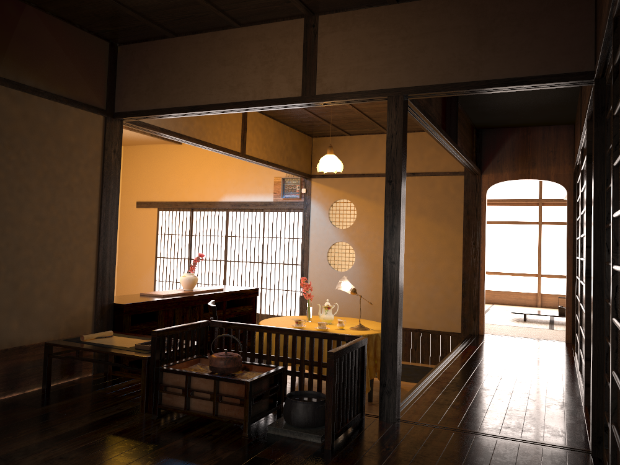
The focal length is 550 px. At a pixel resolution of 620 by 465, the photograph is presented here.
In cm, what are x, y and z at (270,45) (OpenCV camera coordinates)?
(-27, -130, 380)

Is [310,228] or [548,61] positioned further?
[310,228]

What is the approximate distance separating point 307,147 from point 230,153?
2031mm

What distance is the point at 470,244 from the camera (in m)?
6.97

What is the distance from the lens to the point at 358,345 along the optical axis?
3.22m

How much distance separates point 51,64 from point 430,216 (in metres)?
4.88

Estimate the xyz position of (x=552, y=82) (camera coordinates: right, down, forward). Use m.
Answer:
(1.35, -0.84, 3.05)

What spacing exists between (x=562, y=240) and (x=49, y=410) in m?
13.6

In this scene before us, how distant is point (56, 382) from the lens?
12.9ft

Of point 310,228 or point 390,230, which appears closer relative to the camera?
point 390,230

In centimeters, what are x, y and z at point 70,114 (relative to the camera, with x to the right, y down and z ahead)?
(-175, -86, 398)

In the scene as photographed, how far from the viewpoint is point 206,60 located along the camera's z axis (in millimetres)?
4013

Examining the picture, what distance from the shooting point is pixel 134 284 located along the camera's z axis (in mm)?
9155

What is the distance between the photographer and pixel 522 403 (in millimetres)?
3872

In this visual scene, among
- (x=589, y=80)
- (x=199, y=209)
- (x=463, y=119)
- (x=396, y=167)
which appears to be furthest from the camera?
(x=199, y=209)

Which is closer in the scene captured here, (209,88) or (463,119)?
(209,88)

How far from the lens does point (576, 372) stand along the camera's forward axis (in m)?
4.91

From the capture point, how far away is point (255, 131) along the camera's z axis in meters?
6.41

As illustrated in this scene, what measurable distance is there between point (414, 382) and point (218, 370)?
3.47m

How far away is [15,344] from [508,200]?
9279 millimetres

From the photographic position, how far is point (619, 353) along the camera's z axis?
199cm

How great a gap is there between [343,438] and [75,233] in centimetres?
244

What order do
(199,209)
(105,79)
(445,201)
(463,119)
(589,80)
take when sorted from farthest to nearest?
(199,209), (445,201), (463,119), (105,79), (589,80)
